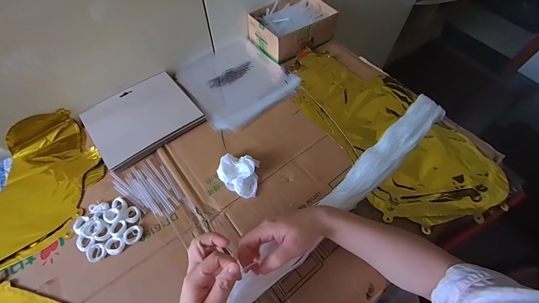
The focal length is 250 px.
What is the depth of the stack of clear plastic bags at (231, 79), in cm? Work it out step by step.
Edge pixels: (213, 127), (294, 74)
Physical size: about 21.9 cm
Size in pixels = sqrt((294 - 213)^2 + (127 - 74)^2) = 97 px
Distance from the camera = focal length * physical size / size in pixels = 250 * 21.9 / 97 = 56.4 cm
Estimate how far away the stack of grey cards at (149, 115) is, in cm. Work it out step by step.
Edge pixels: (95, 146), (186, 93)
Physical size: about 21.2 cm
Size in pixels = sqrt((186 - 95)^2 + (146 - 93)^2) = 105 px
Distance from the camera = focal length * physical size / size in pixels = 250 * 21.2 / 105 = 50.5 cm
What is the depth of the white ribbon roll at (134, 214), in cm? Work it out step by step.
Edge pixels: (132, 205), (132, 223)
Physical size: about 2.8 cm
Size in pixels = 223 - 205 = 18 px
Distance from the camera = focal length * physical size / size in pixels = 250 * 2.8 / 18 = 38.9 cm
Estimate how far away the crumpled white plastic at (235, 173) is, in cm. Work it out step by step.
Edge pixels: (247, 154), (247, 198)
Physical size: about 7.6 cm
Size in pixels = 198 - 154 = 44 px
Distance from the camera = focal length * physical size / size in pixels = 250 * 7.6 / 44 = 43.2 cm
